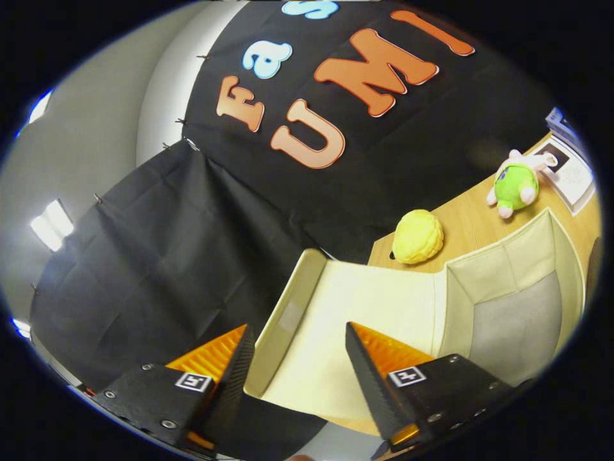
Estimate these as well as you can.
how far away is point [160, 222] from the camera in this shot 84 centimetres
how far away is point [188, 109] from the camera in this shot 85 centimetres
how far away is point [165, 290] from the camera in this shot 74 centimetres
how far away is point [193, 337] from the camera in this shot 71 centimetres
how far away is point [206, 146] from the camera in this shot 100 centimetres
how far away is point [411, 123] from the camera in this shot 54 centimetres
